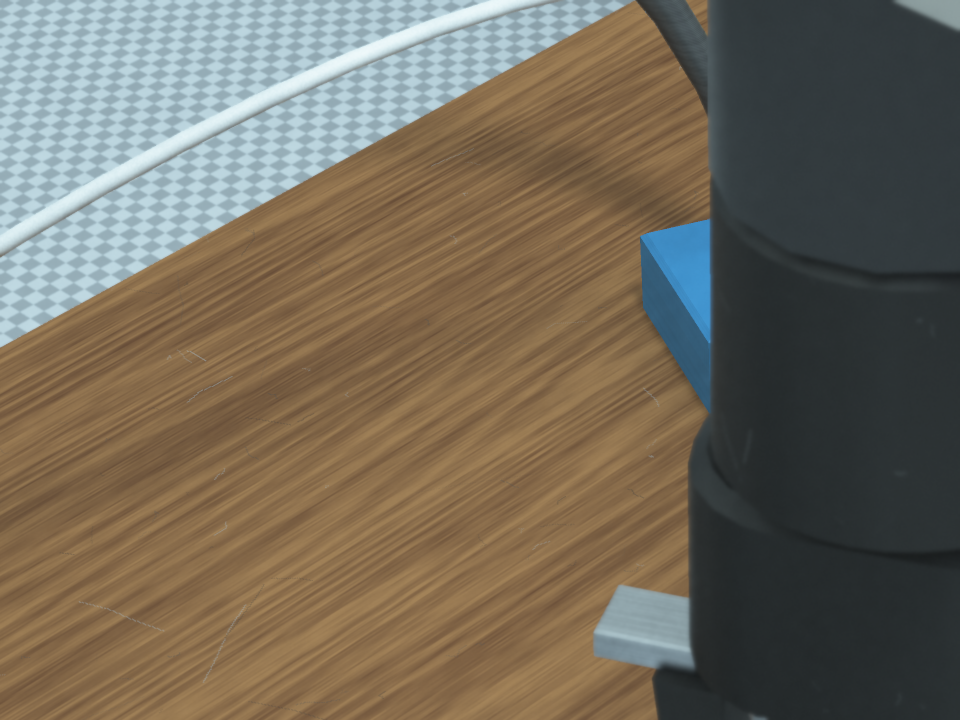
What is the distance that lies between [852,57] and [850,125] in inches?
0.44

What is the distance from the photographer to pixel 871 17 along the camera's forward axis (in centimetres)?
51.4

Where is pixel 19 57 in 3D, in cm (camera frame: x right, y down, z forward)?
(-40.2, -26.4, 325.2)

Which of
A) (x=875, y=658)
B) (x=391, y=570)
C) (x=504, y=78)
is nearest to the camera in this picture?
(x=875, y=658)

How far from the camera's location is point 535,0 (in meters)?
1.110

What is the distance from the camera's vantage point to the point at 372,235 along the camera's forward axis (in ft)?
4.475

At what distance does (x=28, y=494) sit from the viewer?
124.8cm

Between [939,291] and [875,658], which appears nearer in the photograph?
[939,291]

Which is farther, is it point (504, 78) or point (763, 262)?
point (504, 78)

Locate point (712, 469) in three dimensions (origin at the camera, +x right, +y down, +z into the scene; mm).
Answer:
(37, 17, 590)

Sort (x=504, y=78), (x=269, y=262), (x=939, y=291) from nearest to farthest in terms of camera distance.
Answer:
(x=939, y=291)
(x=269, y=262)
(x=504, y=78)

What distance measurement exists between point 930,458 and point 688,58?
71.2 centimetres

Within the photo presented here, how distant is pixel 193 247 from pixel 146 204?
1.692 m

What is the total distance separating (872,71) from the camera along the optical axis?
20.43 inches

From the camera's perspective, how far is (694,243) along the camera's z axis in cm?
128.5

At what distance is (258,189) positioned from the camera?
3.054 meters

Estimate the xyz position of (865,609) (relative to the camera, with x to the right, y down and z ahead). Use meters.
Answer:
(0.060, 0.039, 0.582)

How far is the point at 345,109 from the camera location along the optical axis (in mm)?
3148

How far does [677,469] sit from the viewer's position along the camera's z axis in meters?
1.238

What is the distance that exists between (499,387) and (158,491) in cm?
12.5

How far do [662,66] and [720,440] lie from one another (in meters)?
0.877

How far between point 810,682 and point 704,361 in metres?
0.659
